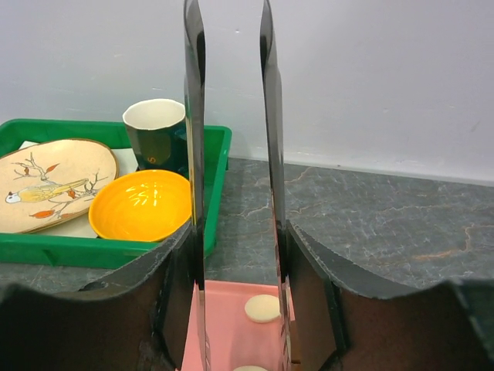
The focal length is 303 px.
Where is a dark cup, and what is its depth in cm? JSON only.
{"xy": [155, 135], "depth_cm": 38.0}
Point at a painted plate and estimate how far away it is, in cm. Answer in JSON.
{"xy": [46, 181], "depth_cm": 43.3}
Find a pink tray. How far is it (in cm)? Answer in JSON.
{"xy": [232, 333], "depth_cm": 29.8}
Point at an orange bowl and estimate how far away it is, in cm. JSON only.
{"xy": [140, 204], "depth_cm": 38.5}
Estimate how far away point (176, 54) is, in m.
0.46
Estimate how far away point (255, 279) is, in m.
0.35
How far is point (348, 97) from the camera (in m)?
0.46
